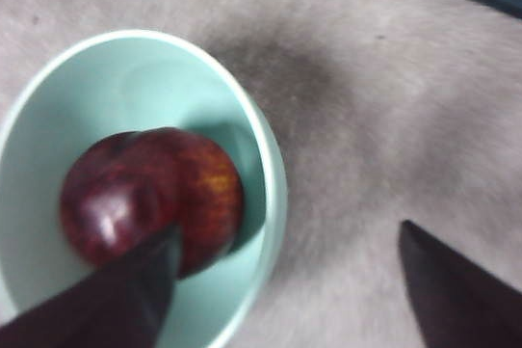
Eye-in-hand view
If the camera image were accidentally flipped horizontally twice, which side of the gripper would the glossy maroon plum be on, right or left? Left
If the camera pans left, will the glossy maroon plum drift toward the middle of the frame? Yes
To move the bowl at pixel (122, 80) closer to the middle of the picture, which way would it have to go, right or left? Right
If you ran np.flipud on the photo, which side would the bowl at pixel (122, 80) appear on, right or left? Left
